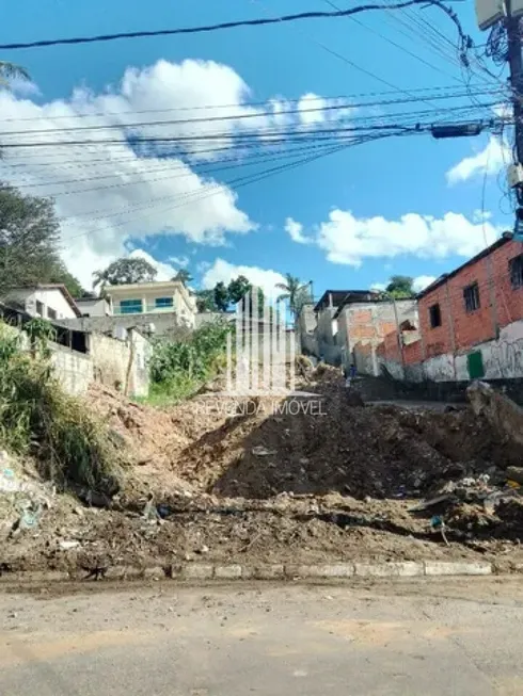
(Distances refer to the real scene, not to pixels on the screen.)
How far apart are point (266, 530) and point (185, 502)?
207cm

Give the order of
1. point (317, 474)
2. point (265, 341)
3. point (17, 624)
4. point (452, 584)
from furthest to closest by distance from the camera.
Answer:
point (265, 341) > point (317, 474) > point (452, 584) > point (17, 624)

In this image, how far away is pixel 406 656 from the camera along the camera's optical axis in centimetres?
365

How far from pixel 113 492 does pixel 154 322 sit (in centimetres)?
2809

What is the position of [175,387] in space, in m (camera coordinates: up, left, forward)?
(-1.68, 3.65, 23.62)

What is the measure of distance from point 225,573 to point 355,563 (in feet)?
4.63

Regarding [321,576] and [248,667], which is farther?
[321,576]

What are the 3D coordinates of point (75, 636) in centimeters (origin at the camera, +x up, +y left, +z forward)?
(-217, 139, 416)

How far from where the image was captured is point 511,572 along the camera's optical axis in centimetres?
589

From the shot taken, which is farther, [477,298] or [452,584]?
[477,298]

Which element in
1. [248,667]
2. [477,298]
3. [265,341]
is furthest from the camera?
[265,341]

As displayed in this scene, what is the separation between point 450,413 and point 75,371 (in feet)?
33.0

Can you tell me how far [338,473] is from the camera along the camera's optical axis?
11469mm

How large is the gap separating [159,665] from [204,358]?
2460cm

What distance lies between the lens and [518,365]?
20078mm

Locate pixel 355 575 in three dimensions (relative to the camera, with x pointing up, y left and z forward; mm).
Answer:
(-2412, -1002, 5895)

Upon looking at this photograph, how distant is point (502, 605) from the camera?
482cm

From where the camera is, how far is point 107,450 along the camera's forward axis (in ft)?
30.6

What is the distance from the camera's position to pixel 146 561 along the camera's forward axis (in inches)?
240

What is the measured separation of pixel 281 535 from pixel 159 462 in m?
6.20

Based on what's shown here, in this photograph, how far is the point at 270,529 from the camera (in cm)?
704

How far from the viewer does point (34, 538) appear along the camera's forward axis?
267 inches

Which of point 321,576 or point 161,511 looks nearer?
point 321,576
